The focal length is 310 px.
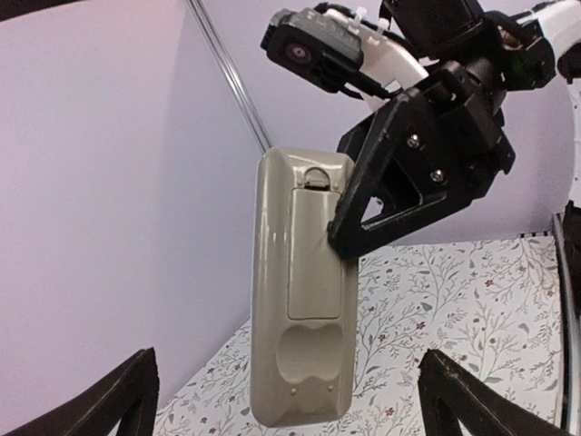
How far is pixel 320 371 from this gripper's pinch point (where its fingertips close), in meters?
0.034

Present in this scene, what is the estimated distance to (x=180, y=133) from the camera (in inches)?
28.77

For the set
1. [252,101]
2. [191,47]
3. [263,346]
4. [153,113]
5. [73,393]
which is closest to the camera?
[263,346]

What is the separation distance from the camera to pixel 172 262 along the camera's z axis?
67.9 centimetres

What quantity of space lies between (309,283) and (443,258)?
2.068 ft

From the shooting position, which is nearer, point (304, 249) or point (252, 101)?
point (304, 249)

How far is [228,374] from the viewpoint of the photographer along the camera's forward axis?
2.005ft

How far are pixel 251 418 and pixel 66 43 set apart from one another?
0.880 m

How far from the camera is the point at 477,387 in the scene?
0.064m

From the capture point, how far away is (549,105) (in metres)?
0.449

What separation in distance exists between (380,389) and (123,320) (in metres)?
0.523

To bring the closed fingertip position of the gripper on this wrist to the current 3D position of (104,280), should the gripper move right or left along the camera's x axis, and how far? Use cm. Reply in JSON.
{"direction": "left", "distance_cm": 38.0}

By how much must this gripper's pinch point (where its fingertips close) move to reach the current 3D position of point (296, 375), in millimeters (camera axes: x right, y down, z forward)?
(3, 17, 26)

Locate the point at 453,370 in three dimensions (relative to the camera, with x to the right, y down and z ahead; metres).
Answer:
(0.049, 0.046, 0.074)

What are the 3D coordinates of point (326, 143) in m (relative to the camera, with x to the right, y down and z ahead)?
(0.105, -0.193, 0.825)

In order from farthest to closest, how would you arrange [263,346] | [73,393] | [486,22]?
[73,393]
[486,22]
[263,346]

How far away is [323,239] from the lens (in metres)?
0.130

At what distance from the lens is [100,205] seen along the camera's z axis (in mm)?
570

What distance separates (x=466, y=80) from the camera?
12.3 centimetres

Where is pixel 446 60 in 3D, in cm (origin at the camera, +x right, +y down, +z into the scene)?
(11.0, -10.7, 17.8)

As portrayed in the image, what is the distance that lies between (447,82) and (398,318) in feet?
1.716

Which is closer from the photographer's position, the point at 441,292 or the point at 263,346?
the point at 263,346

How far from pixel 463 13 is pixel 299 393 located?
246mm

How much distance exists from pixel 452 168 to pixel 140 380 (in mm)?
158

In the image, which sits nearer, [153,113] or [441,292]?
[441,292]

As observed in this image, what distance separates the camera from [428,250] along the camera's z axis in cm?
69.9

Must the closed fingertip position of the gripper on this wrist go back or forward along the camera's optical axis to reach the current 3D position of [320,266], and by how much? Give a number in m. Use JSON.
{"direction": "forward", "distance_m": 0.033}
